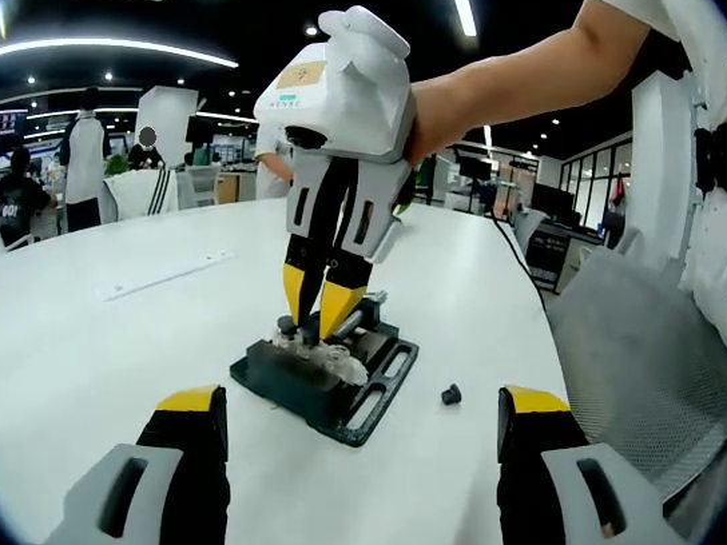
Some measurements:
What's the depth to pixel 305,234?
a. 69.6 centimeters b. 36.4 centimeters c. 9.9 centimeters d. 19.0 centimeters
d
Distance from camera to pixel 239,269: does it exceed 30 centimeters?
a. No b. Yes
b
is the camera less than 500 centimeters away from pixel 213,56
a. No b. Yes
b
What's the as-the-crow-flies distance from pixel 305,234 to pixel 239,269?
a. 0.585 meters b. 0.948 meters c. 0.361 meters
c
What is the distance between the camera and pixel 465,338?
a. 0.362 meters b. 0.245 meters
a
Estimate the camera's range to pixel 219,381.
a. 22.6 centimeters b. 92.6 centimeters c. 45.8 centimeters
a
